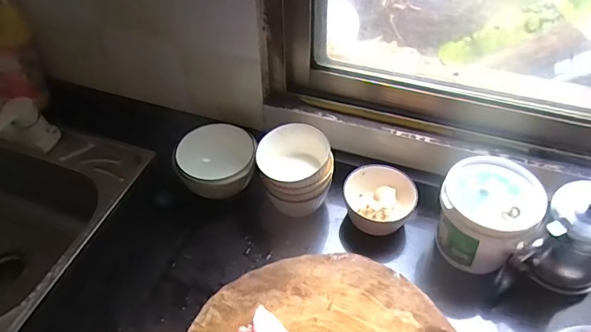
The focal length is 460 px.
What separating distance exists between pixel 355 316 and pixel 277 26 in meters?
0.42

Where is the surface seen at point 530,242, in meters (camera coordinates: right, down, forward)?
(0.300, 0.098, 0.587)

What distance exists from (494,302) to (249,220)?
15.45 inches

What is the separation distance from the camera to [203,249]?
70.2cm

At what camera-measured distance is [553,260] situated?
2.034 feet

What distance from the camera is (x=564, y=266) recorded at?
61.3 centimetres

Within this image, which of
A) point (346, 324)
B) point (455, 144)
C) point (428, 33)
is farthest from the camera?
point (428, 33)

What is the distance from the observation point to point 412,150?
2.344 ft

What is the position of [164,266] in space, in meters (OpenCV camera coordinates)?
(-0.197, 0.152, 0.695)

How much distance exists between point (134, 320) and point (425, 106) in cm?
60.0

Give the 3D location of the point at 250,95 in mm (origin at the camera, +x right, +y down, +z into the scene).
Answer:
(-81, -127, 832)

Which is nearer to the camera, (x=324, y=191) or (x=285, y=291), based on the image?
(x=285, y=291)

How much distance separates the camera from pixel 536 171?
652 mm

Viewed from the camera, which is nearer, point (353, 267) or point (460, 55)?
point (353, 267)

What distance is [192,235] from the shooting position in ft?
2.36

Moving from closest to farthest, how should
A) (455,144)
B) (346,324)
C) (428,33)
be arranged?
(346,324)
(455,144)
(428,33)

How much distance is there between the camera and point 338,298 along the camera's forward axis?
0.56 m

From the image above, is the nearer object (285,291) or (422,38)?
(285,291)

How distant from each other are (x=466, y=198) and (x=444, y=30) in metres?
0.49

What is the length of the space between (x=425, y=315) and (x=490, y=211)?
0.530 ft

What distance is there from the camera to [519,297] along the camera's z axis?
683 mm

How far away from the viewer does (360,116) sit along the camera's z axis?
721 mm

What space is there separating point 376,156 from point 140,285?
1.341 ft
